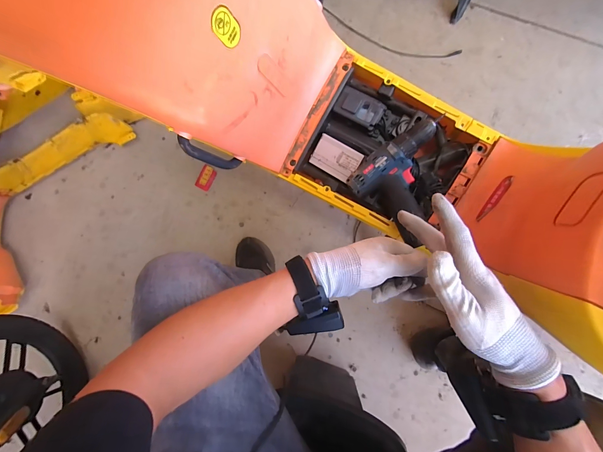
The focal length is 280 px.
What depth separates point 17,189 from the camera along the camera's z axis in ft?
2.885

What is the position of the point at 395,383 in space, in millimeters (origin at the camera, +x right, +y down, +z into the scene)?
(257, 431, 756)

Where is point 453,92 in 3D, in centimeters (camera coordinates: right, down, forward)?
(45.1, -39.5, 82.3)

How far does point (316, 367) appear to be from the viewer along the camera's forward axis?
27.86 inches

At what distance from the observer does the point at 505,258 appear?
35.9 centimetres

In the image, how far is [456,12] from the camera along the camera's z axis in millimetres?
837

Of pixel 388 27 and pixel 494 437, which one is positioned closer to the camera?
pixel 494 437

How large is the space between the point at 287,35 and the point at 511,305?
0.469 meters

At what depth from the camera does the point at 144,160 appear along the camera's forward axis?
2.884 ft

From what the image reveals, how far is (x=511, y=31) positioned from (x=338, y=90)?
2.299ft

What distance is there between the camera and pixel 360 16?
2.902 feet

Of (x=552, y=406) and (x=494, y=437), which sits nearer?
(x=552, y=406)

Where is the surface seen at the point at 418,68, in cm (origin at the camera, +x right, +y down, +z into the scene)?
(35.8, -48.1, 84.5)

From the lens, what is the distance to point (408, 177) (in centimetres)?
51.6

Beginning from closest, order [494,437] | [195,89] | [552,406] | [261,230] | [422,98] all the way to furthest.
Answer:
[552,406]
[494,437]
[195,89]
[422,98]
[261,230]

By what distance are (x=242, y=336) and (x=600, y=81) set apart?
1.205 metres

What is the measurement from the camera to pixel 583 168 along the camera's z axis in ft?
1.006

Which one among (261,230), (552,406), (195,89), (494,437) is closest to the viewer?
(552,406)

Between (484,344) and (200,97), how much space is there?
0.432 m

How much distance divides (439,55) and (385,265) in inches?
33.47

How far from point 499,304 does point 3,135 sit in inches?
54.76

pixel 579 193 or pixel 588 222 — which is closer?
pixel 588 222

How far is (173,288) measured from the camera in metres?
0.319
